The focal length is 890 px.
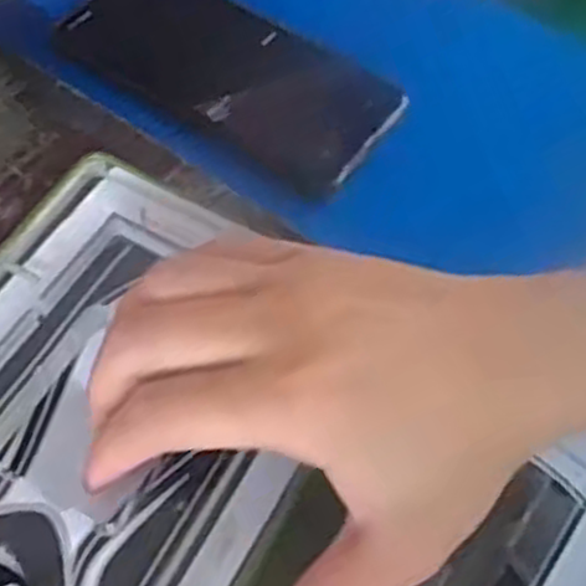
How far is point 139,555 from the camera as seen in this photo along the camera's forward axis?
0.274 m

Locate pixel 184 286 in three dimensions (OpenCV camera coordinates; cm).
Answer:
(-3.2, -0.2, 26.1)

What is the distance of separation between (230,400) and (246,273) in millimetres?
40

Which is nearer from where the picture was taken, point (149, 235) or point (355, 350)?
point (355, 350)

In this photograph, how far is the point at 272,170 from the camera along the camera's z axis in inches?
15.21

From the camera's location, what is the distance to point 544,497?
306 millimetres

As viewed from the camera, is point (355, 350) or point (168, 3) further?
point (168, 3)

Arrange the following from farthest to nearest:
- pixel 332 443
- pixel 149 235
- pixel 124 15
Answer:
pixel 124 15, pixel 149 235, pixel 332 443

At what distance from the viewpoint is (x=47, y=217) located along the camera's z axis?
331 millimetres

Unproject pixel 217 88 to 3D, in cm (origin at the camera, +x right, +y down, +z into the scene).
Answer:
(-3.5, -9.6, 40.9)

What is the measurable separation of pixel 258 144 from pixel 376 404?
17.9cm

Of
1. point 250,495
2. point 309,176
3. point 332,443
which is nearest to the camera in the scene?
point 332,443

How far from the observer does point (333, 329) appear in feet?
0.822

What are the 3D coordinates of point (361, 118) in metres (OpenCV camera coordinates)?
(0.031, -0.080, 0.399)

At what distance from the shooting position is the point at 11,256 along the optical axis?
32.1cm

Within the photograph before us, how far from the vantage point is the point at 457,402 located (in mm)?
265

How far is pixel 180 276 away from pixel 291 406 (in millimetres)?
55

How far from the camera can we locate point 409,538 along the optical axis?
248 mm

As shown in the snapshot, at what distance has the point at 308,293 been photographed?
0.846 feet

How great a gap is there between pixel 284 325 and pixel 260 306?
0.034 ft

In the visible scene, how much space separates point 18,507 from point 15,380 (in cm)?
4.4

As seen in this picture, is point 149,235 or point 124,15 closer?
point 149,235

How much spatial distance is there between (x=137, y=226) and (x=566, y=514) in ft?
0.594
